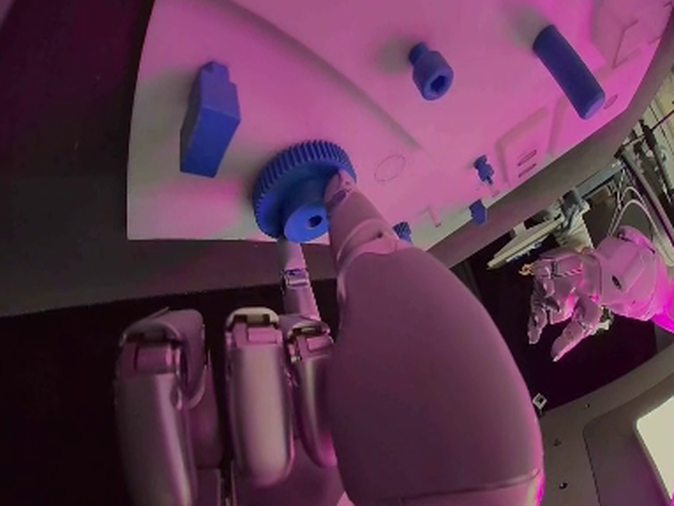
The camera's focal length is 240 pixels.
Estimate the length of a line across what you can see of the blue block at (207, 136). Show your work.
True span ≈ 3.0 cm
Edges: (198, 174), (224, 66)
Span in the image = √((224 - 198)² + (174 - 66)²) = 111 px
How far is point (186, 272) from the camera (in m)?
0.160
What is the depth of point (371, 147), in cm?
12.7
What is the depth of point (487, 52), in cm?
7.6
